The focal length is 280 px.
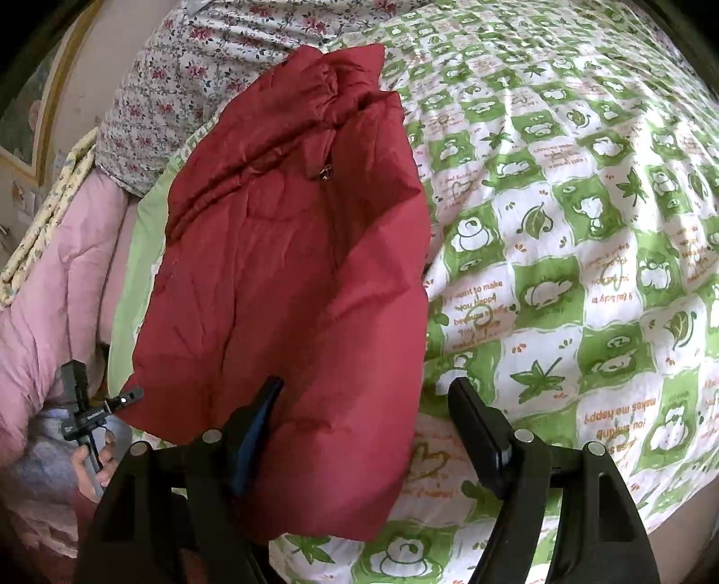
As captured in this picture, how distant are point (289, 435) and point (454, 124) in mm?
263

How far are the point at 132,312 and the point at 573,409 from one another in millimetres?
937

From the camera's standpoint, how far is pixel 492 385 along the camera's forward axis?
0.114m

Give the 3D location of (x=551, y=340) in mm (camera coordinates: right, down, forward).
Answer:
(87, 15, 106)

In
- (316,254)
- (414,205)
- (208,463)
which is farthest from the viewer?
(316,254)

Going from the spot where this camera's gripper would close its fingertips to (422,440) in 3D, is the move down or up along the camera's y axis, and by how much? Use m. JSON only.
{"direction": "down", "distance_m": 0.027}

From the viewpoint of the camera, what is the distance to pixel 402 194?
0.492 feet

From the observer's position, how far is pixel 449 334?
5.60 inches

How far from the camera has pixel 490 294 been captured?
0.135m

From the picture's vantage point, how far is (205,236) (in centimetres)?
34.4

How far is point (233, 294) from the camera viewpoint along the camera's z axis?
0.259m

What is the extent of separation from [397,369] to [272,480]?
6.3 cm

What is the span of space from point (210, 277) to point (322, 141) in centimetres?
20.5

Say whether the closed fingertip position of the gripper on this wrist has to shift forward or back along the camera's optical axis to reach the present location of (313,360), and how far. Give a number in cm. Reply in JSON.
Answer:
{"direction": "back", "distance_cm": 2.3}

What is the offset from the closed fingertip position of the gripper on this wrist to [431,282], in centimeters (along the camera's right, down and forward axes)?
(3.7, -5.1, 2.6)

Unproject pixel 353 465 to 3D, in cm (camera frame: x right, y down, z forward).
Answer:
(-0.4, 5.5, 8.4)

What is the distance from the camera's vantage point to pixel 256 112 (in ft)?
0.916

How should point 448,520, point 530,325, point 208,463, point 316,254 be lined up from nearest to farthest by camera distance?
point 208,463
point 448,520
point 530,325
point 316,254

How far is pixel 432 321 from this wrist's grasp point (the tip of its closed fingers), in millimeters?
51

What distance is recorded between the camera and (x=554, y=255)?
119 mm

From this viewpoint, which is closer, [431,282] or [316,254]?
[431,282]

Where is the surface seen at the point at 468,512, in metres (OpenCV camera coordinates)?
(0.042, 0.082, 0.083)

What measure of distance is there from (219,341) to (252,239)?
118 mm

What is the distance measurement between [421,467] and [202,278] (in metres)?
0.318

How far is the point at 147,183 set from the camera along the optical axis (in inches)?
25.51

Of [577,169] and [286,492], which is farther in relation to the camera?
[577,169]

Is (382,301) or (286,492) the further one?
(382,301)
